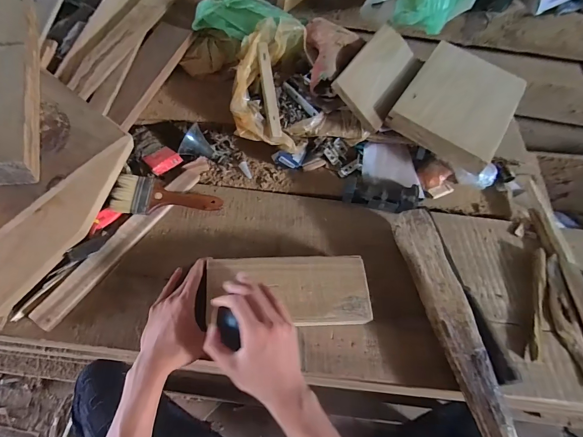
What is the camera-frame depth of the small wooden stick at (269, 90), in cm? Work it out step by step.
Edge pixels: (263, 42), (275, 139)
True size across the line of sight ≈ 18.3 cm
Size in the image = √((275 - 263)² + (139 - 42)²) = 98 px
Focal length ≈ 320 px
Depth = focal length × true size / size in the image = 320 × 18.3 / 98 = 59.8 cm
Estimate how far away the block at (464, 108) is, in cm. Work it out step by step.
Edge pixels: (409, 83), (506, 132)
True size across the line of sight ≈ 20.9 cm
Size in the image = √((506 - 409)² + (132 - 83)²) = 109 px
Depth = focal length × true size / size in the image = 320 × 20.9 / 109 = 61.4 cm
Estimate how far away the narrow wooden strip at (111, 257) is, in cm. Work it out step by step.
Edge pixels: (36, 325), (198, 169)
True size across the line of sight ≈ 37.0 cm
Size in the image = √((198 - 36)² + (325 - 169)²) = 225 px
Depth = focal length × true size / size in the image = 320 × 37.0 / 225 = 52.6 cm
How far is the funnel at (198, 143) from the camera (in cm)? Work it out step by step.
Edge pixels: (177, 150), (214, 150)
True size across the line of sight ≈ 6.9 cm
Size in the image = 214 - 177 = 37 px
Depth = focal length × true size / size in the image = 320 × 6.9 / 37 = 59.7 cm
